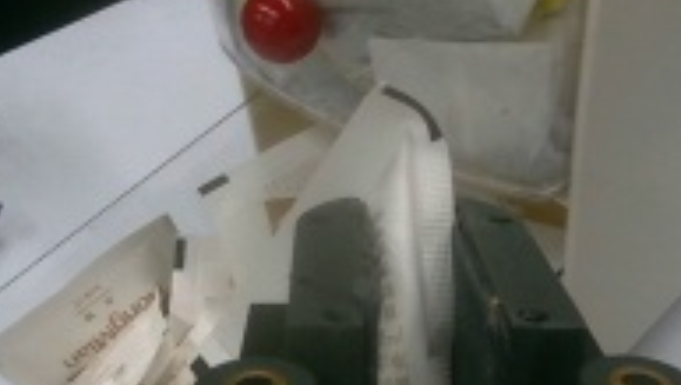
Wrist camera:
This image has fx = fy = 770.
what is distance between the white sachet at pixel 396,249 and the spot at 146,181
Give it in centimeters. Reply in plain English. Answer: I get 14.8 cm.
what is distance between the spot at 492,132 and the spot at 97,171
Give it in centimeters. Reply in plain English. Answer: I get 26.0 cm.
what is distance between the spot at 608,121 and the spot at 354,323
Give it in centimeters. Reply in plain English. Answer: I get 9.6 cm.
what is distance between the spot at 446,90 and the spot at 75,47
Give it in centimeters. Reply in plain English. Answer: I get 37.1 cm.
